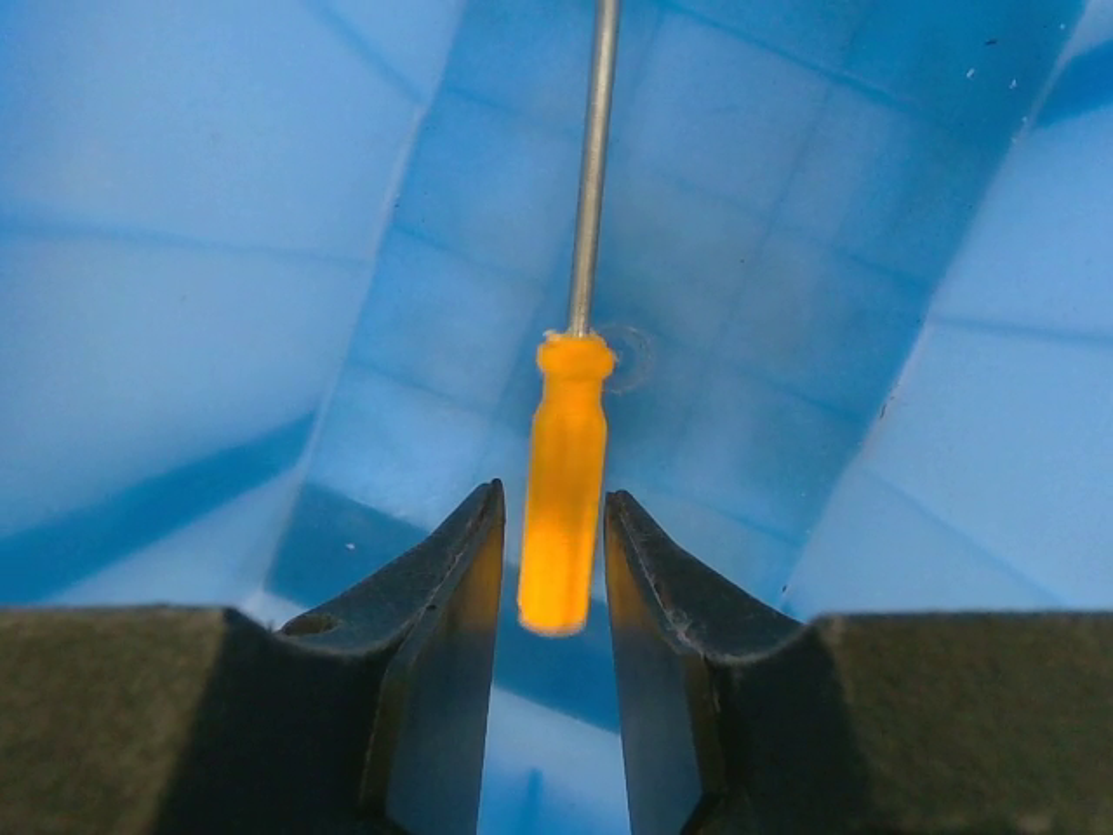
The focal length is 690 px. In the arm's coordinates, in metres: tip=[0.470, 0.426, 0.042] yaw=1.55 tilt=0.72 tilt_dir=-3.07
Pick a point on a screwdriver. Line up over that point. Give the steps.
Screwdriver: pixel (569, 453)
Where the gripper would land: (552, 502)
Error right in the picture: about 0.004 m
Error up in the picture: about 0.011 m
Picture right, in the arm's axes = (cos(yaw), sin(yaw)) = (cos(1.55), sin(1.55)) = (0.021, 1.000)
Picture up, in the arm's axes = (-sin(yaw), cos(yaw)) = (-1.000, 0.021)
Move = error right * picture right + error up * picture up = 0.004 * (0.021, 1.000) + 0.011 * (-1.000, 0.021) = (-0.011, 0.004) m
Goal = tip + move = (0.470, 0.426) + (-0.011, 0.004) = (0.459, 0.430) m
Length of the move = sqrt((-0.011)^2 + 0.004^2) = 0.012 m
Already lined up (within 0.02 m)? 0.012 < 0.02, so yes
